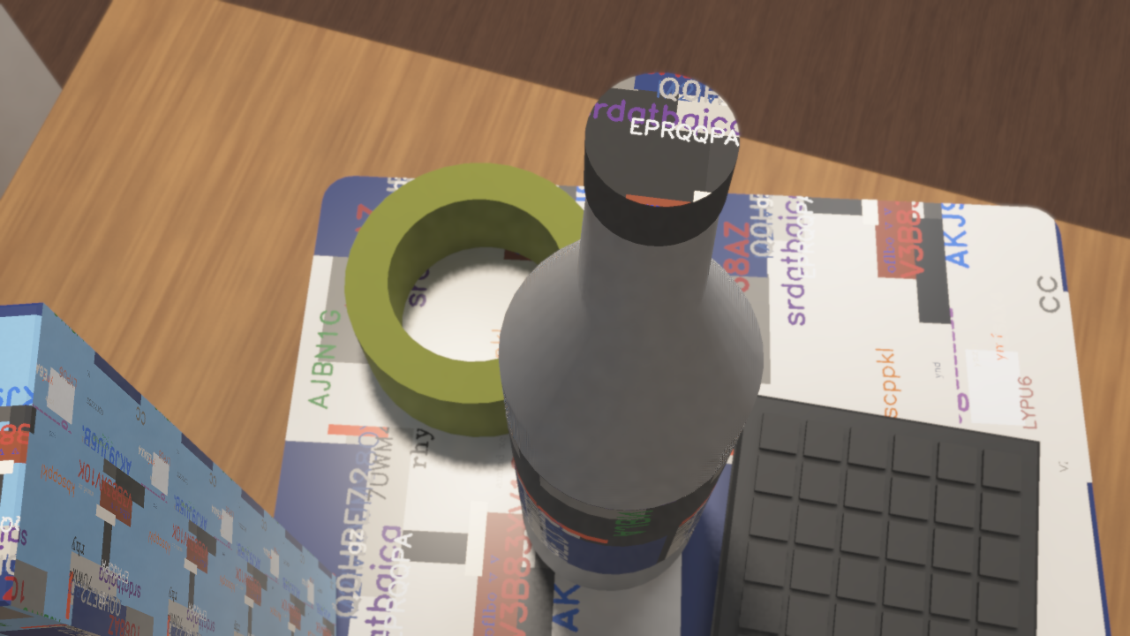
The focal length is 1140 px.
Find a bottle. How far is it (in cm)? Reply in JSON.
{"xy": [632, 344], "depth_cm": 27.6}
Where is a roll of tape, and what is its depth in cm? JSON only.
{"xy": [423, 240], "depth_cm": 51.6}
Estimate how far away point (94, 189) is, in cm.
55.9
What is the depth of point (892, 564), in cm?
47.5
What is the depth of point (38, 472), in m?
0.21
